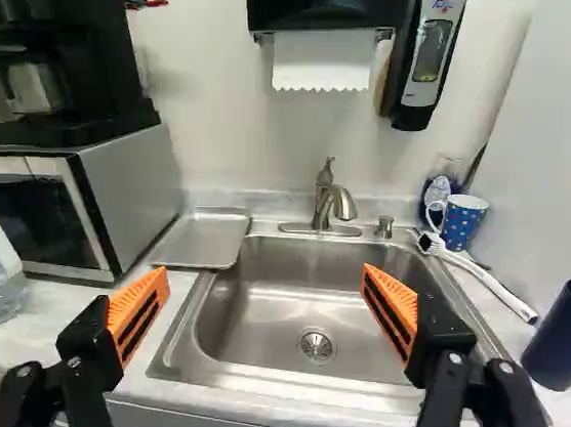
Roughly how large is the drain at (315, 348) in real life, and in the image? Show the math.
Physical size ≈ 7.6 cm
Endpoints: (308, 357), (325, 336)
Size in pixels = √((325 − 308)² + (357 − 336)²) = 27 px
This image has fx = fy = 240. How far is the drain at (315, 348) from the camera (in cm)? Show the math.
Depth = focal length × physical size / size in pixels = 240 × 7.6 / 27 = 67.6 cm
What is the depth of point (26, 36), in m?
0.453
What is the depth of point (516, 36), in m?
0.554
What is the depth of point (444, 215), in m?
0.670
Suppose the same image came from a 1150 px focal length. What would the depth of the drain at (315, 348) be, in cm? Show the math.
Depth = focal length × physical size / size in pixels = 1150 × 7.6 / 27 = 323.7 cm
